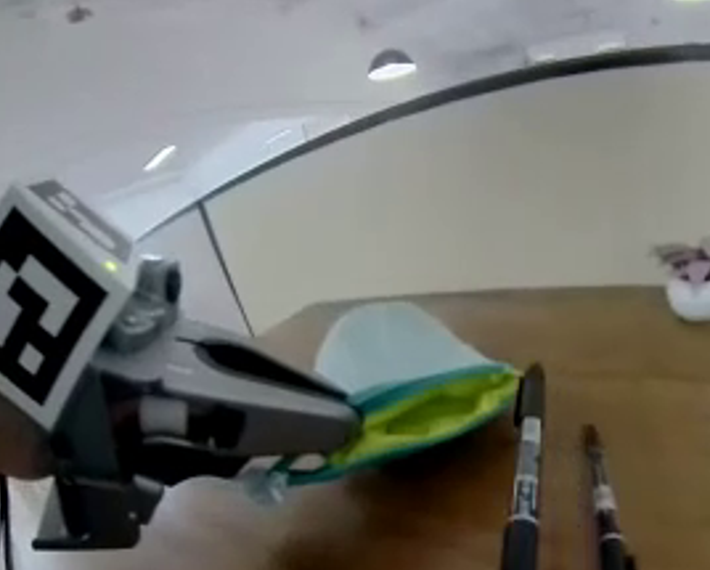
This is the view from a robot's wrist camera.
depth of pixel (509, 157): 47.9 centimeters.
estimated depth of pixel (653, 560): 10.9 centimeters.
distance from camera to pixel (239, 502): 27.7 centimeters.
pixel (433, 247) distance from lens: 59.5 centimeters.
pixel (523, 178) camera distance: 47.4 centimeters.
distant one of pixel (207, 178), pixel (608, 369): Pixel (207, 178).
pixel (207, 178) → pixel (653, 560) length: 584.5 centimeters.
